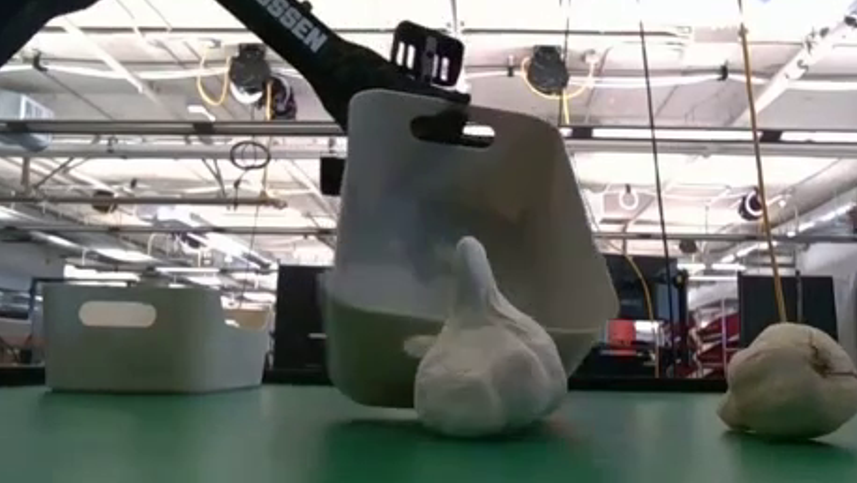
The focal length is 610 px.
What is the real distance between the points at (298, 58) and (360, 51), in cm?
5.5
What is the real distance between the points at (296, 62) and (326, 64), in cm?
3.4
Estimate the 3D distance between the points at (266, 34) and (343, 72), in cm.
7.5
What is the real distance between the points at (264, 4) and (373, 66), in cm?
10.0
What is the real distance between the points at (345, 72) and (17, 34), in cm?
23.8
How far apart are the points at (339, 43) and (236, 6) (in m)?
0.088
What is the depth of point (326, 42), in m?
0.532
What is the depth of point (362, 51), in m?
0.534
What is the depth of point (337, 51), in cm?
53.2
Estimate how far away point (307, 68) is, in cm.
53.9
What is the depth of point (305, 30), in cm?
52.5
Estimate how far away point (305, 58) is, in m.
0.528
